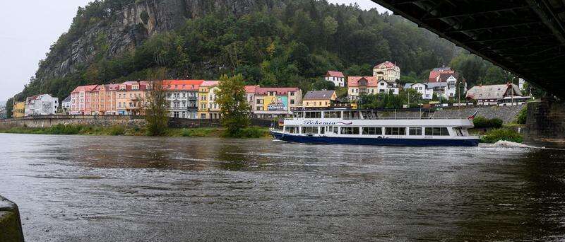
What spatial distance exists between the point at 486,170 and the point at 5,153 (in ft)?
99.6

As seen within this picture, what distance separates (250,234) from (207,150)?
30.3 metres

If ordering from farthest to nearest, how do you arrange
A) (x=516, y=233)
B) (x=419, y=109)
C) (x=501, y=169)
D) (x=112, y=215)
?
(x=419, y=109)
(x=501, y=169)
(x=112, y=215)
(x=516, y=233)

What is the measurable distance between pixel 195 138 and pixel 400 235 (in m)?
63.8

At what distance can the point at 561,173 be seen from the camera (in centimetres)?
2045

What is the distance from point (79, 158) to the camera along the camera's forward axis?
94.9 ft

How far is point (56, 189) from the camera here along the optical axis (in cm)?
1464

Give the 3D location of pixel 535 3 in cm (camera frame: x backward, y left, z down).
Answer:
(-1518, -856, -398)

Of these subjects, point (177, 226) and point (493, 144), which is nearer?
point (177, 226)

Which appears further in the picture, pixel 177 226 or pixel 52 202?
pixel 52 202

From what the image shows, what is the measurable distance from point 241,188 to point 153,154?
19196mm

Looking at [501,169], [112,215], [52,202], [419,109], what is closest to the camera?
[112,215]

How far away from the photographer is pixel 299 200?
12568 millimetres

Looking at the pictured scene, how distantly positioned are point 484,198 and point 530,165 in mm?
13636

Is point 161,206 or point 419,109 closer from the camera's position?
point 161,206

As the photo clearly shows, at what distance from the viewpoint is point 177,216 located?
1015 cm

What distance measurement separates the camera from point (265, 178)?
18.0 meters

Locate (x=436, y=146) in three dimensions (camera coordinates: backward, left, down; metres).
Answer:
(-44.37, -15.09, 2.53)

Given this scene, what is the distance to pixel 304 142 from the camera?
52061 millimetres

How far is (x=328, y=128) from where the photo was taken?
51.2m

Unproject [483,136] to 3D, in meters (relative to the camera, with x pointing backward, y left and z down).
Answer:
(-54.39, -24.33, 1.92)

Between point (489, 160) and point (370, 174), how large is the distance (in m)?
11.6

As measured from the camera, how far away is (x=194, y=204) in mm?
11886
